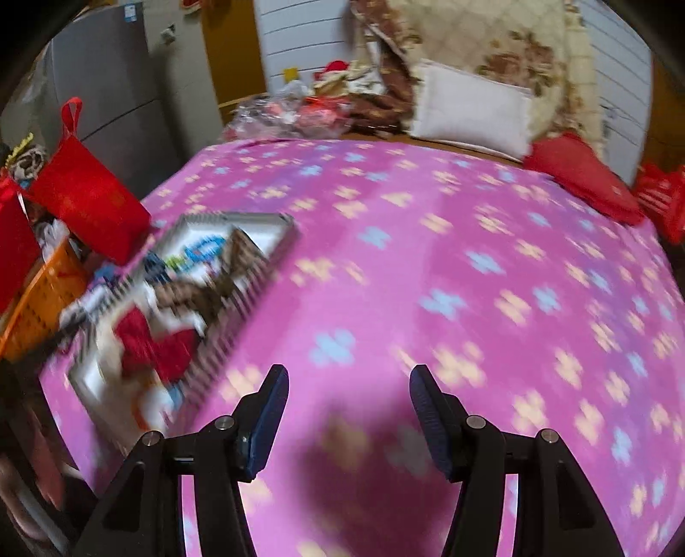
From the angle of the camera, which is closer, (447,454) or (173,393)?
(447,454)

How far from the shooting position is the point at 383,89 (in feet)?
2.214

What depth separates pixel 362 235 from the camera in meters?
0.342

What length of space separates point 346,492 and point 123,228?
0.512m

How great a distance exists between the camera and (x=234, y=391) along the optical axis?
0.219 m

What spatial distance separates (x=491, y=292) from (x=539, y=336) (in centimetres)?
7.7

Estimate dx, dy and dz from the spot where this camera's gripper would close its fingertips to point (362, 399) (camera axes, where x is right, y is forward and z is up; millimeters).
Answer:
(13, 80, -43)

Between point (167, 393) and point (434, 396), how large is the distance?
254 mm

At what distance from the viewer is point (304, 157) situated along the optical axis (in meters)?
0.556

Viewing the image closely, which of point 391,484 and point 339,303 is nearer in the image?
point 391,484

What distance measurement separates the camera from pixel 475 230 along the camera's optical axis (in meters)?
0.338

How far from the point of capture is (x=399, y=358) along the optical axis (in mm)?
229

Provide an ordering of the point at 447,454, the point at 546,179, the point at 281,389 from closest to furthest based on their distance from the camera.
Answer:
the point at 447,454 → the point at 281,389 → the point at 546,179

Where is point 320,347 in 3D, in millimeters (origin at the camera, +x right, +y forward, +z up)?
(-23, 243, -41)

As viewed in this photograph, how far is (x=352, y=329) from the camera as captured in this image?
9.96 inches

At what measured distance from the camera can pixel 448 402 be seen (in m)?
0.085

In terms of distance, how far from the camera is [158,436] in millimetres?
62

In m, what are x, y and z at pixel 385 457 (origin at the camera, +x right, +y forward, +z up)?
(0.031, 0.177, -0.119)

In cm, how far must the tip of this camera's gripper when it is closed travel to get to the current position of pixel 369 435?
9.2

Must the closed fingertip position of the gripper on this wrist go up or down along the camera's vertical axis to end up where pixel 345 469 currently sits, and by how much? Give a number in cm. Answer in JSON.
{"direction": "down", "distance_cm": 9.0}

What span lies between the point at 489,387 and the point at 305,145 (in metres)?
0.695

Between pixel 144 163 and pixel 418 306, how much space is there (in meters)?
1.442

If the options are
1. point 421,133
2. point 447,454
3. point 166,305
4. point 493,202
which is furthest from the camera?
point 421,133

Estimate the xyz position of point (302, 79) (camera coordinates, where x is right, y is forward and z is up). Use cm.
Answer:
(-18.7, 83.2, 97.7)

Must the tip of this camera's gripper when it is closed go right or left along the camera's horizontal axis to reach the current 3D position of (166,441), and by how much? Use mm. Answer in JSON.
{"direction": "left", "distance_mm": 62}

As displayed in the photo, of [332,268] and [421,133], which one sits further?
[421,133]

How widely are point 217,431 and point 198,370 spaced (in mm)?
157
